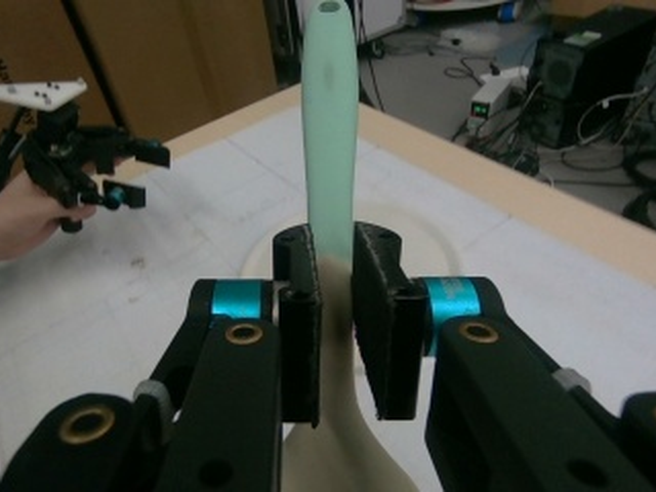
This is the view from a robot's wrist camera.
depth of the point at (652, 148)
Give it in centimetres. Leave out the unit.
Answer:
158.3
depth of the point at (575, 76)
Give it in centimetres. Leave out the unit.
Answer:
149.3
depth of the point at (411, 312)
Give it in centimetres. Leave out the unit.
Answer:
7.6
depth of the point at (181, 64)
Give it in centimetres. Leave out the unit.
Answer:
178.7
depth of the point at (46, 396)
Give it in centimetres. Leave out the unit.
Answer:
36.4
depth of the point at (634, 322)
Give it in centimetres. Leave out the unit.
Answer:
37.5
